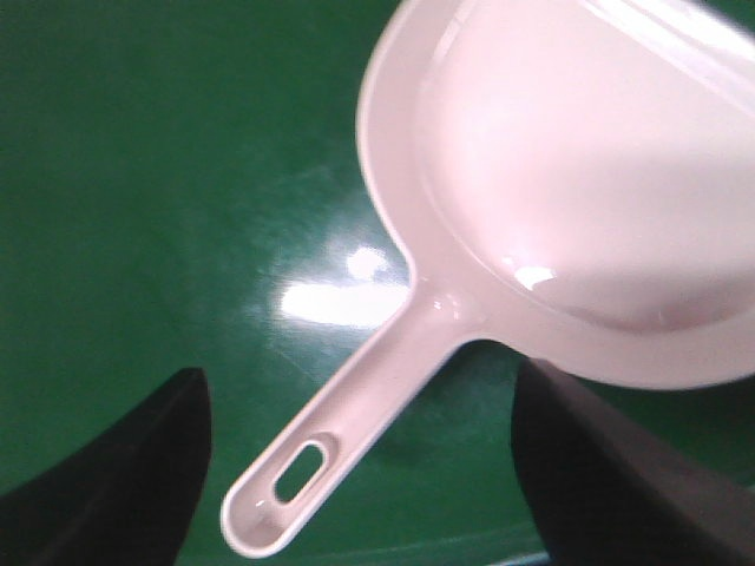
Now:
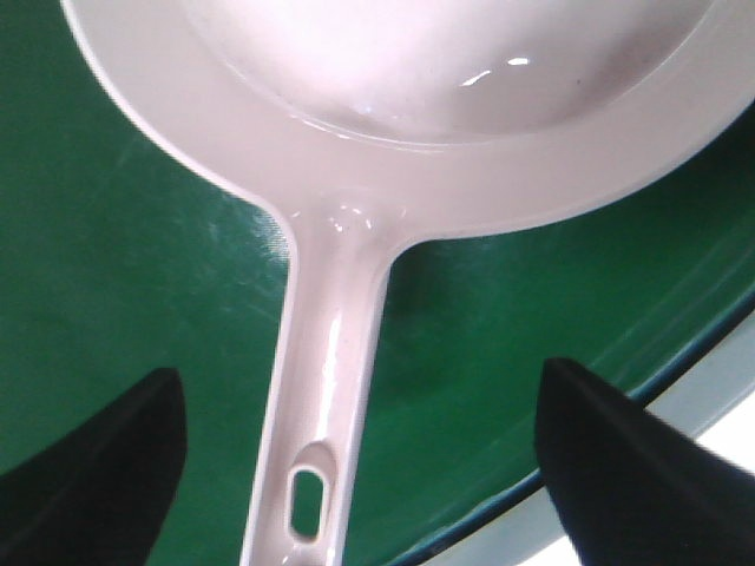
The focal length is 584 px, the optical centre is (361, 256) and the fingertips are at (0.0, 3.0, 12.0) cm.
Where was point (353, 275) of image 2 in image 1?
[427, 338]
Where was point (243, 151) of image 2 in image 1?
[409, 222]
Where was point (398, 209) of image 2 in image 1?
[480, 315]
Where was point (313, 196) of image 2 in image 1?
[438, 277]
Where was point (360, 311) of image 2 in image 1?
[421, 363]
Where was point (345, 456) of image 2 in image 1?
[349, 458]
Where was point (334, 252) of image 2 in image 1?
[425, 317]
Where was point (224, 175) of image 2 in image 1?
[396, 227]
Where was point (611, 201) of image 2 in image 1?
[622, 385]
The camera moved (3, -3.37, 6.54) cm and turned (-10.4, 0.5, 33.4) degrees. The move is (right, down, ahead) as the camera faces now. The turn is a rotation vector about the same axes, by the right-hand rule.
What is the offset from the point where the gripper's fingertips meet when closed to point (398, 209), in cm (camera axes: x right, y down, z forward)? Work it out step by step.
Match in image 1: (480, 315)
Lens distortion: small
Corrected for the turn = (480, 315) rotated by (10.4, -0.5, -33.4) degrees = (459, 140)
Disparity in y = 140 - 209 = -69 px
Pixels from centre = 140 - 256 = -116 px
Depth = (focal length * move down - pixels from centre * move ahead) / disparity = (584 * (-3.37) - (-116) * 6.54) / (-69) = (-1968.08 - (-758.64)) / (-69) = -1209.44 / (-69) = 17.5 cm
Right of the camera = (x - centre x) * depth / focal length = (398 - 361) * 17.5 / 584 = 1.1 cm
Down from the camera = (y - centre y) * depth / focal length = (209 - 256) * 17.5 / 584 = -1.4 cm
From the fingertips = (right, down, depth) - fingertips = (1.1, -1.4, 17.5) - (0.0, 3.0, 12.0) = (1.1, -4.4, 5.5) cm
If I closed now, would that point be between the fingertips? no
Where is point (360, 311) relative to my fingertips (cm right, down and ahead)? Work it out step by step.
Match in image 1: (421, 363)
Lens distortion: small
Corrected for the turn = (421, 363) rotated by (10.4, -0.5, -33.4) degrees = (434, 213)
Disparity in y = 213 - 311 = -98 px
Pixels from centre = 213 - 256 = -43 px
Depth = (focal length * move down - pixels from centre * move ahead) / disparity = (584 * (-3.37) - (-43) * 6.54) / (-98) = (-1968.08 - (-281.22)) / (-98) = -1686.86 / (-98) = 17.2 cm
Right of the camera = (x - centre x) * depth / focal length = (360 - 361) * 17.2 / 584 = 0.0 cm
Down from the camera = (y - centre y) * depth / focal length = (311 - 256) * 17.2 / 584 = 1.6 cm
From the fingertips = (right, down, depth) - fingertips = (0.0, 1.6, 17.2) - (0.0, 3.0, 12.0) = (0.0, -1.4, 5.2) cm
If I closed now, would that point be between the fingertips? no
